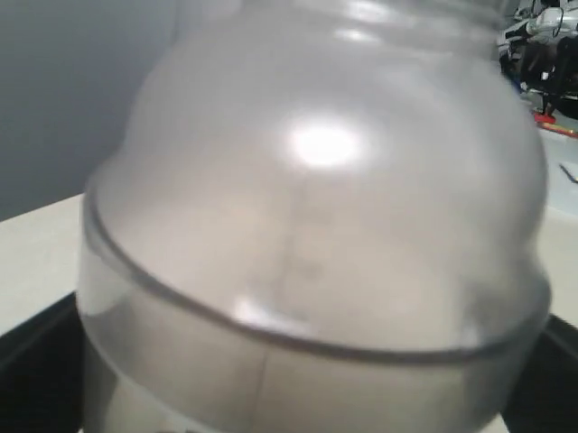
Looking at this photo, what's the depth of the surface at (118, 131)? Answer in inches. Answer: 35.0 inches
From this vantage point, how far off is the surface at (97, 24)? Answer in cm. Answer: 74.9 centimetres
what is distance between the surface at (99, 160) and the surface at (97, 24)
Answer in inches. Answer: 9.9 inches
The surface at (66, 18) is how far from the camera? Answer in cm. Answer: 68.8 centimetres
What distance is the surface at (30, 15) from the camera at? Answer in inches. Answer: 24.9 inches
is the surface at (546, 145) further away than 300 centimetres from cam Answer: nope
